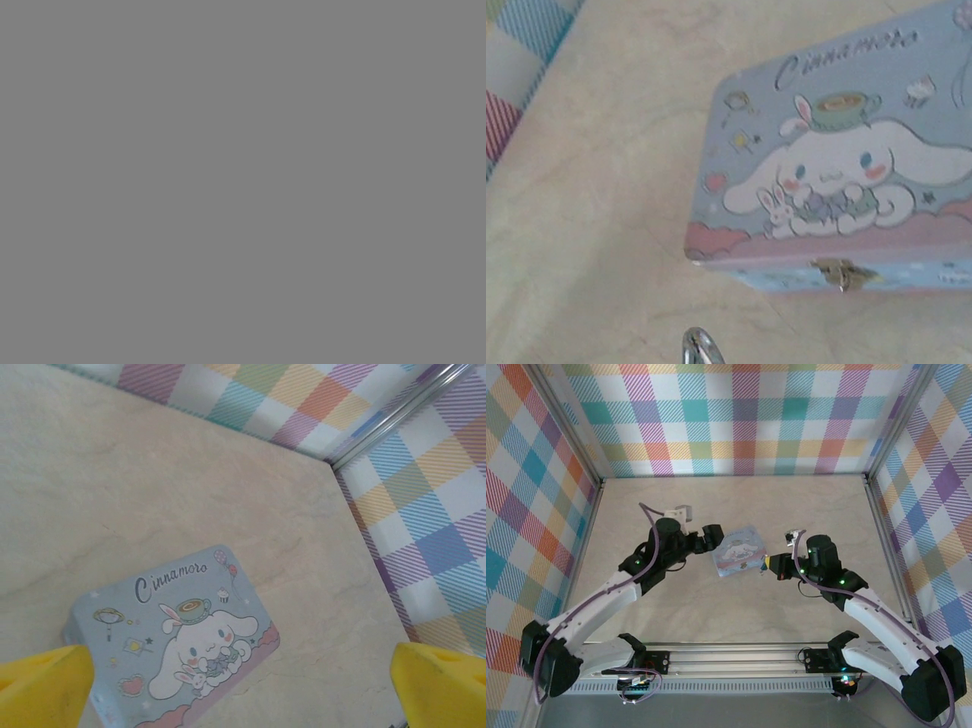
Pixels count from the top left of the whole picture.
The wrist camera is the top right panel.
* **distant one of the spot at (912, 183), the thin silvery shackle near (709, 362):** The spot at (912, 183).
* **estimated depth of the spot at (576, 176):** 53.2 cm.
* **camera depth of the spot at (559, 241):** 49.7 cm.
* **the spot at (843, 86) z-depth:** 25.7 cm.
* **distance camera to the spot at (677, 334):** 34.8 cm.
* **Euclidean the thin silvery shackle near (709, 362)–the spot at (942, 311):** 19.9 cm.
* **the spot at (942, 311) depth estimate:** 24.9 cm.
